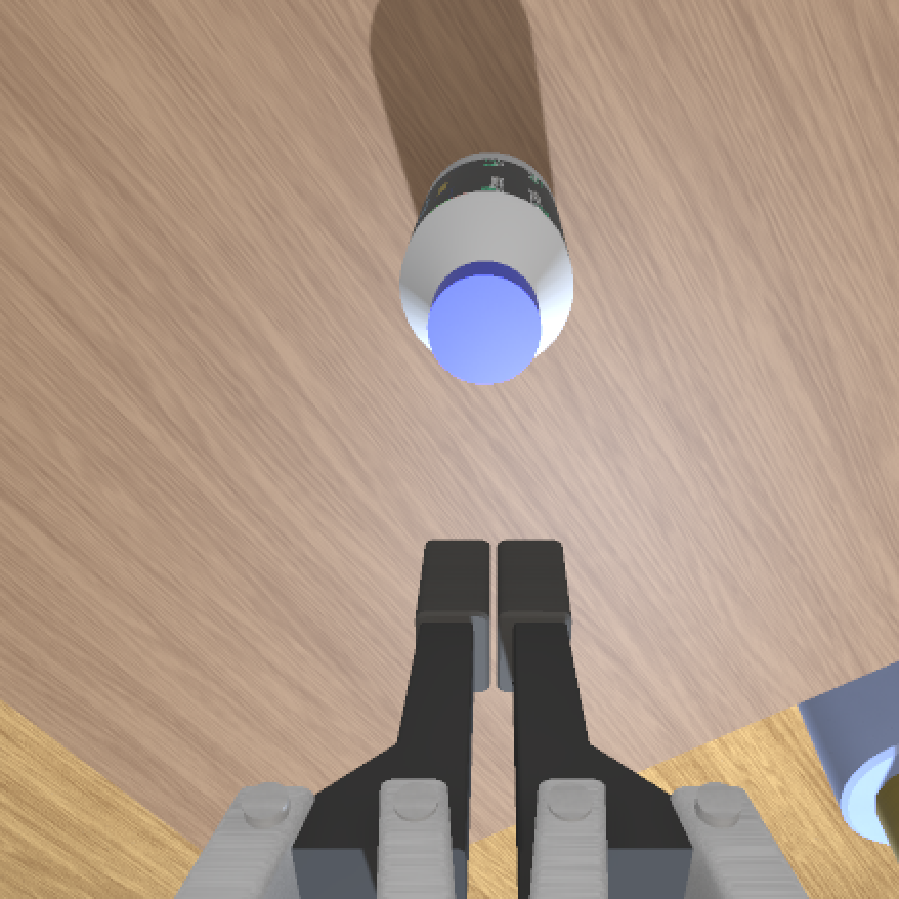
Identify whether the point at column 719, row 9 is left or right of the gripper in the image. Right
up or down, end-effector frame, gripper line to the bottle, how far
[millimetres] Up by 20 millimetres
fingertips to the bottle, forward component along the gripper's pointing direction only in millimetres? About 107 millimetres
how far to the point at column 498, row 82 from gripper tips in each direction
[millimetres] Right by 2 millimetres, up by 57 millimetres, forward by 219 millimetres
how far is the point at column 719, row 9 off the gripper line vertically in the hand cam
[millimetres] Up by 79 millimetres
